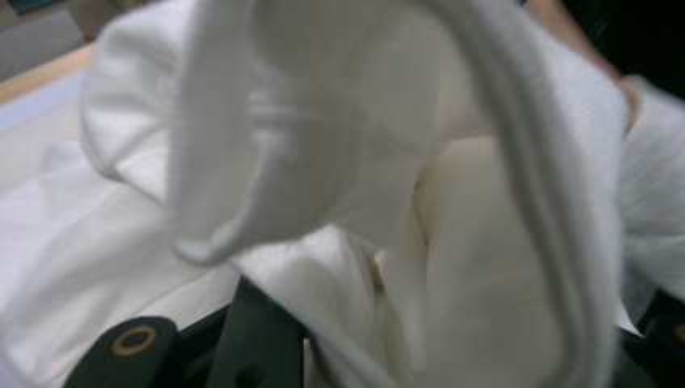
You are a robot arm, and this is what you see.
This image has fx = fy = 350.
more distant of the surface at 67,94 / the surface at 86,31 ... surface at 86,31
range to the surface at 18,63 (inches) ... 57.3
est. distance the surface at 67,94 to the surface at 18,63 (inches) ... 63.7
